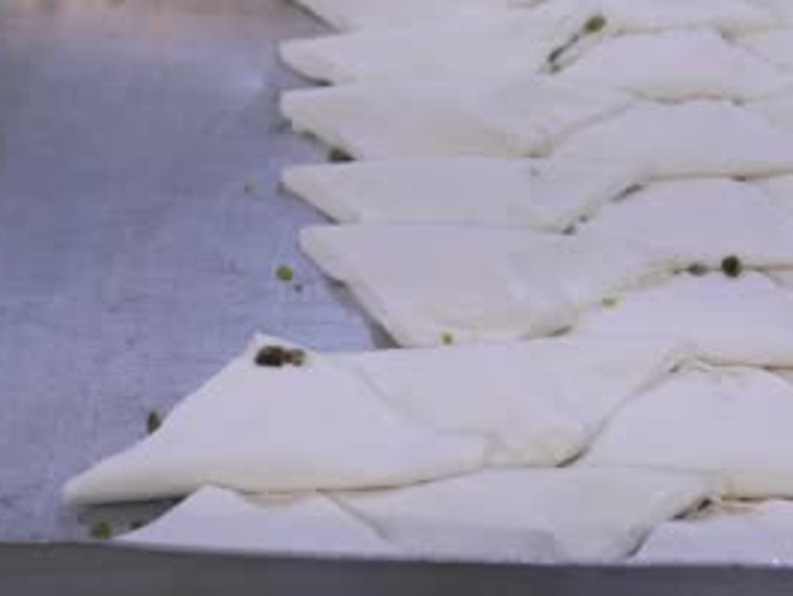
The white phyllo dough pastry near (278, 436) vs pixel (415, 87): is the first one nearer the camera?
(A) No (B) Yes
B
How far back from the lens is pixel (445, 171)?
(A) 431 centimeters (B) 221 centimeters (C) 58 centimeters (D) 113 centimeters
C
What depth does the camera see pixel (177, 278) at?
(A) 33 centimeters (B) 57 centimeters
B
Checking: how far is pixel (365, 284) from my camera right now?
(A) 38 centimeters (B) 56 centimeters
B
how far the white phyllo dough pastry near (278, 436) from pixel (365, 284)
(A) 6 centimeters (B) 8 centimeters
A
